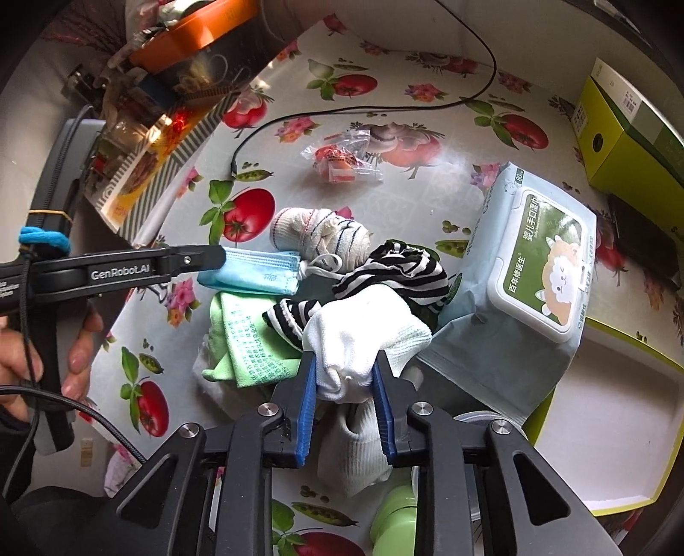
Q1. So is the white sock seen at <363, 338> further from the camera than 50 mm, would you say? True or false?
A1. True.

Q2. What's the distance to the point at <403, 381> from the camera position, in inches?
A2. 3.8 in.

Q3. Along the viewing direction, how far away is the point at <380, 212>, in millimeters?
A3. 227 mm.

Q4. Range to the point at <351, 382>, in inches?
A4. 4.2 in.

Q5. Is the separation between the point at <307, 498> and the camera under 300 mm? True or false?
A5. True.

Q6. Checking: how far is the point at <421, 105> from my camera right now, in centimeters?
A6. 26.3 cm.

